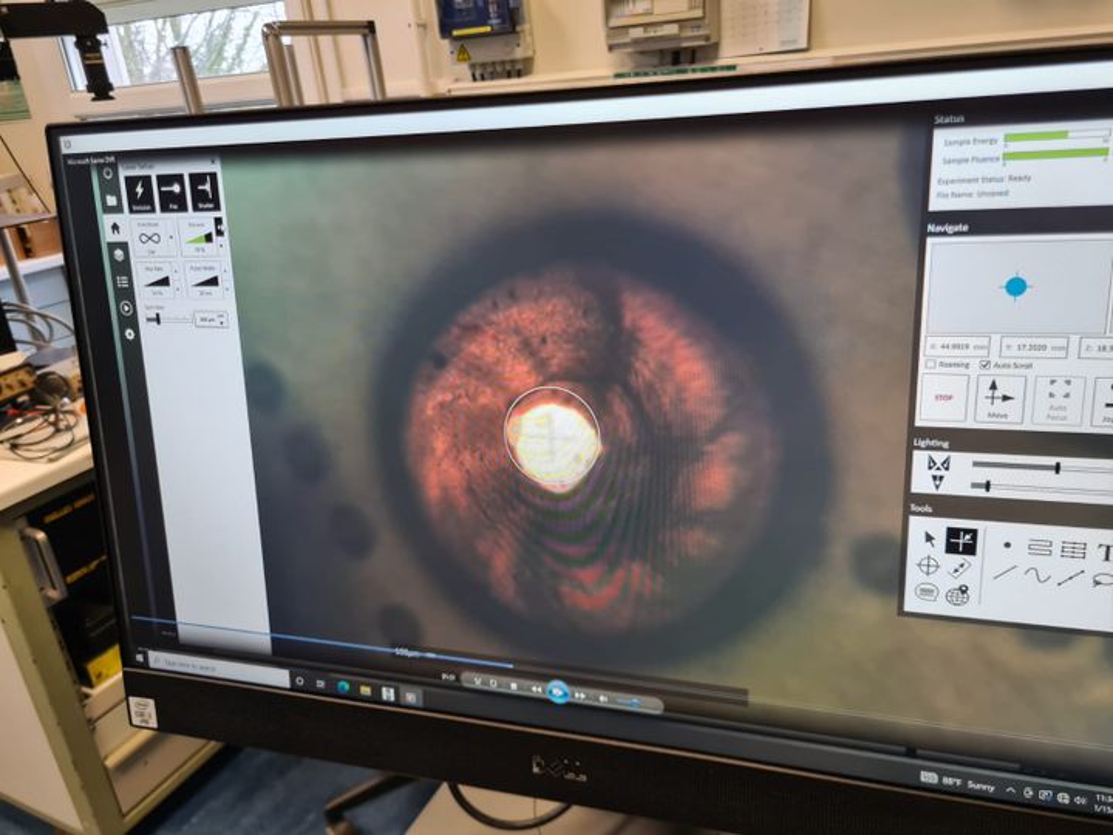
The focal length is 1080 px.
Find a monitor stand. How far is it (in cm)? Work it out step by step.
Pixel: (524, 807)
Opposite edges: (422, 811), (694, 832)
Size in the image = √((694 - 422)² + (832 - 811)²) = 273 px
True size ≈ 14.5 cm
Distance from the camera = focal length × true size / size in the image = 1080 × 14.5 / 273 = 57.4 cm
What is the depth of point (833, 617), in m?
0.401
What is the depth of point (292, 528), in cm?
46.0
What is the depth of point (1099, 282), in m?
0.356
